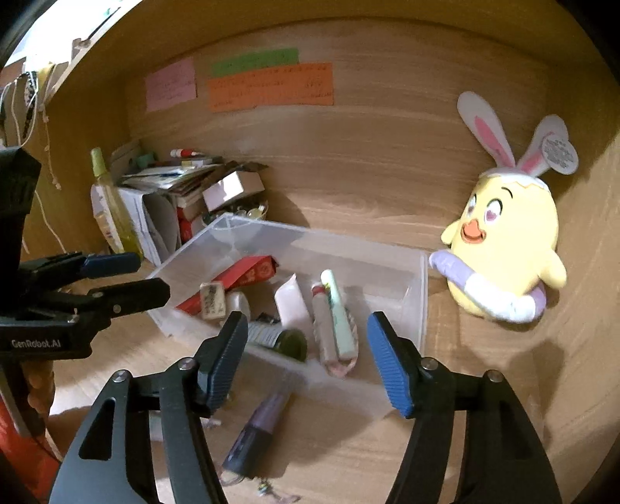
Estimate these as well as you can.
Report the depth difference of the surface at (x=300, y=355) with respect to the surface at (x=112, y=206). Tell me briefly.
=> Looks like -9.5 centimeters.
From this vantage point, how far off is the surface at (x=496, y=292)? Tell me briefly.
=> Close to 17.1 centimeters.
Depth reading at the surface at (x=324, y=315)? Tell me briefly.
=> Somewhere near 21.9 centimeters.
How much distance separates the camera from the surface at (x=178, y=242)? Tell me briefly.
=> Its depth is about 35.7 centimeters.
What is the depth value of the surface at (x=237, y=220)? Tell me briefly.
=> It's roughly 30.3 centimeters from the lens.
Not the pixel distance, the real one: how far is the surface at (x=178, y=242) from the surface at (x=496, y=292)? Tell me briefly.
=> Looks like 43.7 centimeters.
